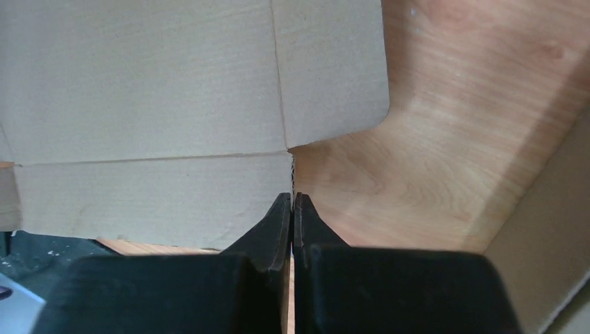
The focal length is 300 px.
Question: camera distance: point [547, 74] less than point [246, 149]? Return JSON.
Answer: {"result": true}

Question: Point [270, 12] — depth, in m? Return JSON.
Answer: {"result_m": 0.159}

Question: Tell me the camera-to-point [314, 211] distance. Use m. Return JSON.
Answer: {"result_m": 0.114}

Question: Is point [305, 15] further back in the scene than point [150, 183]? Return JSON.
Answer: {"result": false}

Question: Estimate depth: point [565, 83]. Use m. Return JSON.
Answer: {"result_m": 0.135}

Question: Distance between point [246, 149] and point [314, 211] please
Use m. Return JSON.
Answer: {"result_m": 0.083}

